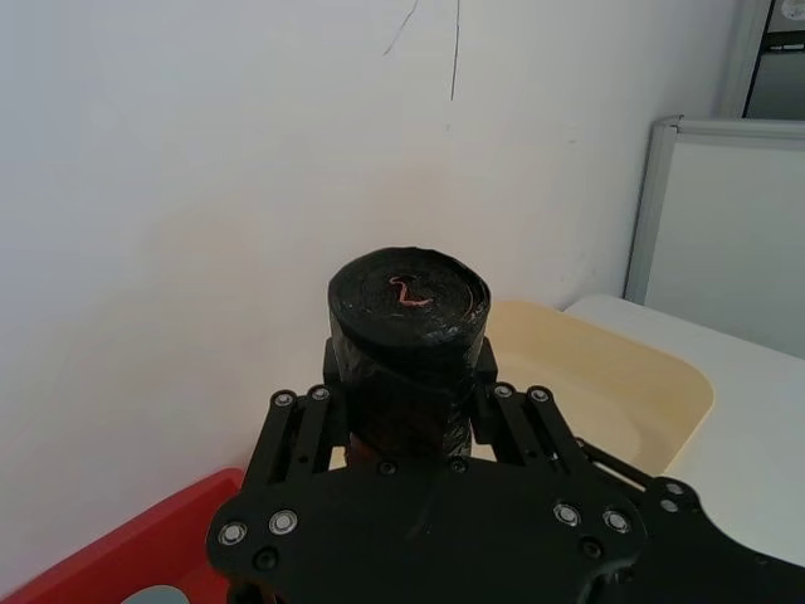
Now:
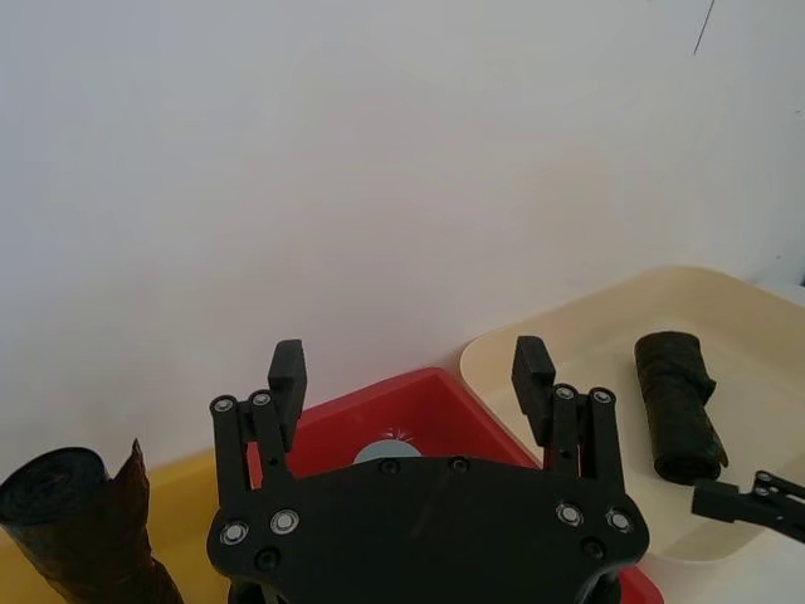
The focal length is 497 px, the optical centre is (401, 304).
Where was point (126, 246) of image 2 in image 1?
out of view
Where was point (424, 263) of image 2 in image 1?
[186, 358]
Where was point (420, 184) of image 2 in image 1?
[153, 274]
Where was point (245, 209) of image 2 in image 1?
out of view
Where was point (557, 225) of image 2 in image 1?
hidden
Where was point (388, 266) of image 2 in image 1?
[134, 371]
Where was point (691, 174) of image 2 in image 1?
[483, 212]
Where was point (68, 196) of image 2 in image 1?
out of view
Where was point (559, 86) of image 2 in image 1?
[302, 147]
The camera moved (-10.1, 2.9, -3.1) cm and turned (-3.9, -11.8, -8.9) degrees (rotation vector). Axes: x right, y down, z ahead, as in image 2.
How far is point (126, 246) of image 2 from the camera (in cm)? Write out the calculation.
Match in image 1: out of view, so can't triangulate
Depth by eye ≈ 28.5 cm
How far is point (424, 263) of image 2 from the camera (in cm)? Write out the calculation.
Match in image 1: (186, 358)
Lens distortion: small
Corrected for the turn = (186, 358) rotated by (3.9, 11.8, 8.9) degrees = (296, 298)
Disparity in x = 296 - 424 = -128 px
Pixels from centre = 296 - 401 = -105 px
Depth = (focal length · move right - pixels from centre · move ahead) / disparity = (497 · (-10.1) - (-105) · (-3.1)) / (-128) = (-5019.7 - 325.5) / (-128) = -5345.2 / (-128) = 41.8 cm
